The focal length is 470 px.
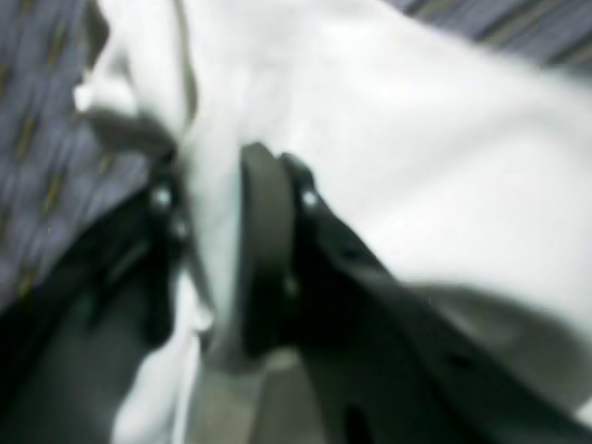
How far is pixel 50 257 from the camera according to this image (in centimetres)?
16.5

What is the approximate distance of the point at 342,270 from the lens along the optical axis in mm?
82

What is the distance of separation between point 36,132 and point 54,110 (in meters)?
0.011

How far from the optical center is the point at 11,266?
0.535 feet

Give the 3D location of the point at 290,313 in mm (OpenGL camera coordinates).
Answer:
(-2, -19, -99)

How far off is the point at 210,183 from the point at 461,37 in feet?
0.454

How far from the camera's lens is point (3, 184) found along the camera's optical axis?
0.545ft

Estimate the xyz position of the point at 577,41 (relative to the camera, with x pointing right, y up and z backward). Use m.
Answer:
(0.110, 0.072, -0.203)

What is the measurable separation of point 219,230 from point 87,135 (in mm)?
100

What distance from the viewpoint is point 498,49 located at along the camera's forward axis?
0.647 ft

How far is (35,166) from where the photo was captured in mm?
168

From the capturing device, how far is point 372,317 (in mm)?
74

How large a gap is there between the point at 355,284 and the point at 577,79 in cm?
16.8

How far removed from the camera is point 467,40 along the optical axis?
0.639ft
